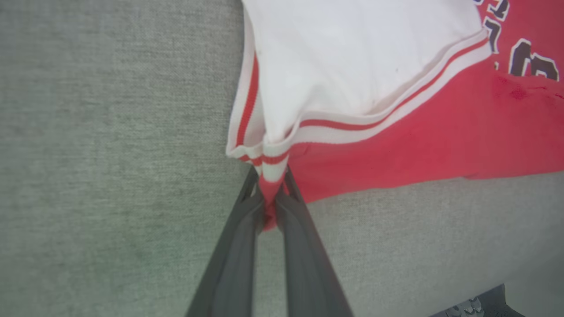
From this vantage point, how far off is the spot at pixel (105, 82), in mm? 89
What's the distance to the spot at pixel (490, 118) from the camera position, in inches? 5.9
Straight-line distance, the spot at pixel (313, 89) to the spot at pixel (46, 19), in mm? 118
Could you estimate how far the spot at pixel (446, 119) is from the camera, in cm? 13.8
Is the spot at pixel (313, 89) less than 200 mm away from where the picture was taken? Yes.
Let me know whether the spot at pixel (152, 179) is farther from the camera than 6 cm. Yes.
